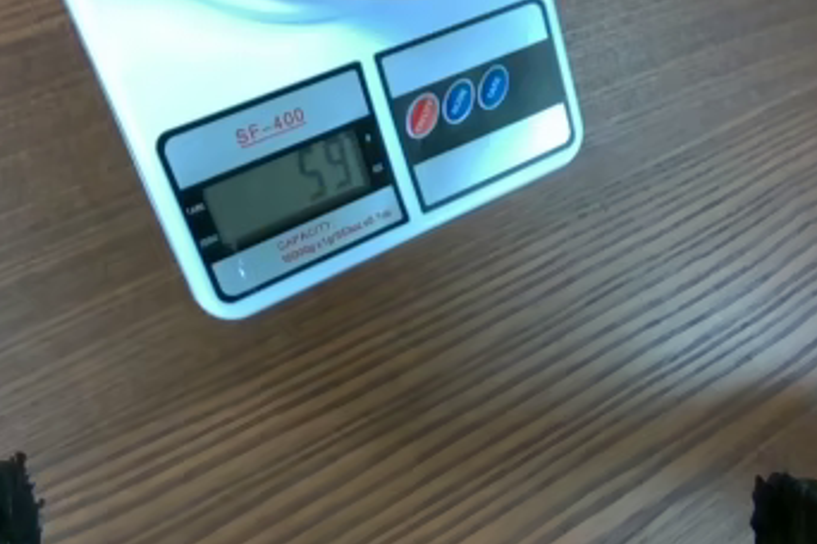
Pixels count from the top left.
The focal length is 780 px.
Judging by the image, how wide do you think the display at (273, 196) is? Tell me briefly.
Around 2.1 centimetres across.

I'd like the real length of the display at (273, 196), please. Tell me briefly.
Approximately 5.0 centimetres.

